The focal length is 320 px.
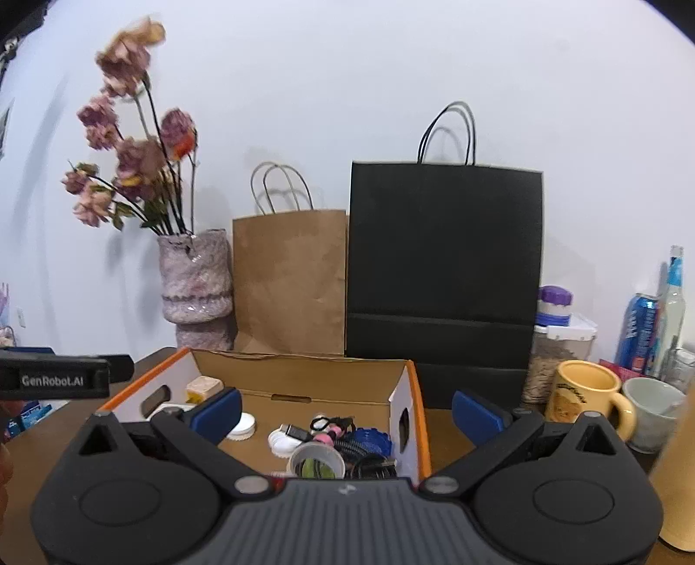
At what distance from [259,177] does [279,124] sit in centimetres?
10.3

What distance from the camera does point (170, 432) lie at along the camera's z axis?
7.2cm

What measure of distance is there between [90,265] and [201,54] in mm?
626

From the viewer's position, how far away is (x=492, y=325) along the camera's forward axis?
0.388 m

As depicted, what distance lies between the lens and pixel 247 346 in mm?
536

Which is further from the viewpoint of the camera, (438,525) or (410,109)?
(410,109)

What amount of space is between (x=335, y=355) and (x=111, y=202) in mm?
455

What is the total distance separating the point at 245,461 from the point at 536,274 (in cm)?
41.1

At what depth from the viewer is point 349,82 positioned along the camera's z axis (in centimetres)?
44.3

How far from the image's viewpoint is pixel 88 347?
0.773 m

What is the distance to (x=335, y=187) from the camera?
50.1 cm

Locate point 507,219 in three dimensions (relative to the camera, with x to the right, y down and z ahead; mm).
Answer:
(195, -117, 353)

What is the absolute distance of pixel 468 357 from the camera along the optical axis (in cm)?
40.6

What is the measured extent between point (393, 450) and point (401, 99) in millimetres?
507

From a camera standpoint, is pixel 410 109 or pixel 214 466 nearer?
pixel 214 466

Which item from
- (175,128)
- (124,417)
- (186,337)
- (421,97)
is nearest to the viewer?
(124,417)

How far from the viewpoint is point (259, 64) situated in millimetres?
457

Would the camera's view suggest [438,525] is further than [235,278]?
No

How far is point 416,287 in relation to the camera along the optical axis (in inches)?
15.91

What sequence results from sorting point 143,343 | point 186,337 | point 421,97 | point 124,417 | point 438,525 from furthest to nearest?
1. point 143,343
2. point 186,337
3. point 421,97
4. point 124,417
5. point 438,525

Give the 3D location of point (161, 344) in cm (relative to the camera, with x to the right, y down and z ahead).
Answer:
(-44.8, 7.2, 67.7)

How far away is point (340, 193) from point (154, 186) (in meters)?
0.297

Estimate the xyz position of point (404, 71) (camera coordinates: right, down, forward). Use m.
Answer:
(0.091, -0.401, 0.418)
